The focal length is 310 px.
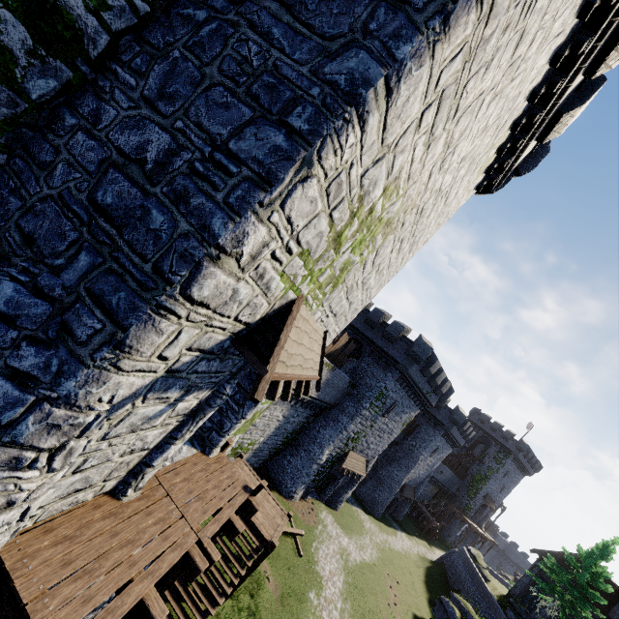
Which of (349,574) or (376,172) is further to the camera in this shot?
(349,574)

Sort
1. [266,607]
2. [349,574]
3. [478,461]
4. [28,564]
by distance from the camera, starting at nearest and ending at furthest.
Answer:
[28,564], [266,607], [349,574], [478,461]

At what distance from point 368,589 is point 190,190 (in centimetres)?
3100

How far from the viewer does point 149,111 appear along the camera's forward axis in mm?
3609

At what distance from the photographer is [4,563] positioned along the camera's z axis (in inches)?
151

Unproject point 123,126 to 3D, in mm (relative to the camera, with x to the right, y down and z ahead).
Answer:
(-2182, -2148, 3627)

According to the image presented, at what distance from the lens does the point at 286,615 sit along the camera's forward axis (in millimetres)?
15477

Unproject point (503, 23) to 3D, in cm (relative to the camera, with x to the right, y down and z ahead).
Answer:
(265, -390, 423)

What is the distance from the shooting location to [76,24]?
3473mm

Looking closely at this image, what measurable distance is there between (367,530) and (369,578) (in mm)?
8076

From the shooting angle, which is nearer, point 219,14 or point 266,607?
point 219,14

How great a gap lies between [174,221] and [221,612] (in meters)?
16.6

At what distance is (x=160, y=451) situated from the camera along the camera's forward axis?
5.87 meters

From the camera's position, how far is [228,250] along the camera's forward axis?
3.34 meters

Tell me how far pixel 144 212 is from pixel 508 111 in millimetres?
8844

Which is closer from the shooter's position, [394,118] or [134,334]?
[134,334]

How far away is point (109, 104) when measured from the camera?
3.74 m

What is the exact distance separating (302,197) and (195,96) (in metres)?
1.68

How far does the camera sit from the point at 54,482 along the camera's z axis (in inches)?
147

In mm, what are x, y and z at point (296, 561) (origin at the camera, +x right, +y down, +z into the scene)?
(-827, 15951, 19594)

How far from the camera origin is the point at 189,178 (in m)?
3.30

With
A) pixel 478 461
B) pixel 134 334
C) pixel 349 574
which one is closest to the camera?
pixel 134 334

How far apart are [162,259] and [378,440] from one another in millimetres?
31712
